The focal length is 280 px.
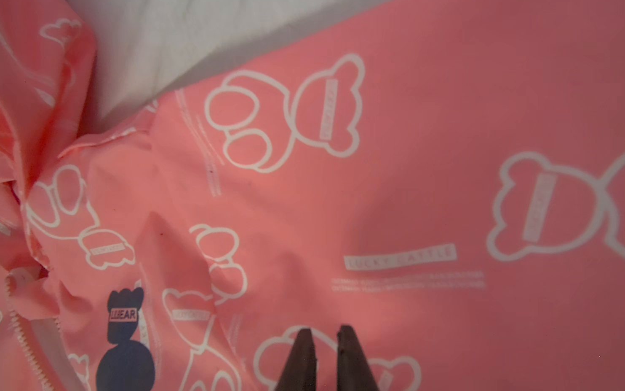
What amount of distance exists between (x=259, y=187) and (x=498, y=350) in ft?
0.33

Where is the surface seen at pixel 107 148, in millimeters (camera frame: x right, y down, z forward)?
(-103, -22, 146)

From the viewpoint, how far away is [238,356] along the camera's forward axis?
0.12 m

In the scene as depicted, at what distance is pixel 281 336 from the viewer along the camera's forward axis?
120 mm

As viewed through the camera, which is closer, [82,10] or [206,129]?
[206,129]

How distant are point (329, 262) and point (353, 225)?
1.9 centimetres

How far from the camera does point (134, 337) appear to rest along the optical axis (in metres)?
0.16

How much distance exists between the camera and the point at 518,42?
7.9cm

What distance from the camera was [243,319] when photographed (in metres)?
0.13

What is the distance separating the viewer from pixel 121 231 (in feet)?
0.54

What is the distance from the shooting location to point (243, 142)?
0.12 metres

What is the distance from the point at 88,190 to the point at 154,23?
9.5cm

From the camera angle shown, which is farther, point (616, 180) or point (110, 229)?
point (110, 229)

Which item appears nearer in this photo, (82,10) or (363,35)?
(363,35)

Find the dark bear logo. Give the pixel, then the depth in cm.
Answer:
(124, 354), 16.2 cm

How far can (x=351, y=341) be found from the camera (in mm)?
86

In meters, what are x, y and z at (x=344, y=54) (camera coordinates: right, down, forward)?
(0.011, -0.046, 0.097)
